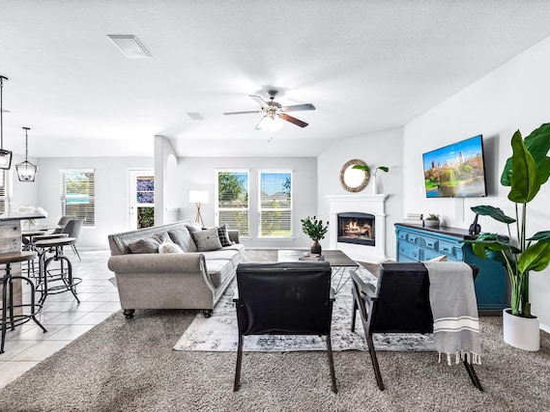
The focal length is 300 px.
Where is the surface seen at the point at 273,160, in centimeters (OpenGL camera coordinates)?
(-4, 114, -742)

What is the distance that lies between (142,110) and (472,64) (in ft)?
14.9

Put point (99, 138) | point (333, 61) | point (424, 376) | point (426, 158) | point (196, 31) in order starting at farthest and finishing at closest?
point (99, 138) → point (426, 158) → point (333, 61) → point (196, 31) → point (424, 376)

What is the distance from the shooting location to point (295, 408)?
1731mm

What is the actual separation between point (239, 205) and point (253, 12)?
5.49 meters

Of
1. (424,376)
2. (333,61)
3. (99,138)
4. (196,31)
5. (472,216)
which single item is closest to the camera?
(424,376)

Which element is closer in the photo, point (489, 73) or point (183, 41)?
point (183, 41)

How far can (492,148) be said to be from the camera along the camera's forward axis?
3327 millimetres

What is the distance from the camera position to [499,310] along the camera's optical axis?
9.94ft

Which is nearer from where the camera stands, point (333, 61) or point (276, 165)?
point (333, 61)

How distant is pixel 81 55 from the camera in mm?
2995

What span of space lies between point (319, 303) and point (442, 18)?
7.92 ft

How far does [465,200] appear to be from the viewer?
12.6 feet

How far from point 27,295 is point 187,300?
253 cm

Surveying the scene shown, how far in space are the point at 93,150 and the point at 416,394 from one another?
8223 millimetres

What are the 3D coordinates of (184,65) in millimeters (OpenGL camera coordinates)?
(-965, 1506, -3186)

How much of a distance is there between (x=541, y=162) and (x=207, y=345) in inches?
123

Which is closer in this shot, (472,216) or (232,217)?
(472,216)

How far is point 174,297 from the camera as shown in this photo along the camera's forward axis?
307cm

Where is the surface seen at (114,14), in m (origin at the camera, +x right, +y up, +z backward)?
(-1.25, 1.49, -2.35)

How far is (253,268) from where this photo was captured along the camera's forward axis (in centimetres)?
190

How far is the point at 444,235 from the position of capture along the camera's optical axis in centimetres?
344

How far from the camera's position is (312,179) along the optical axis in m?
7.39
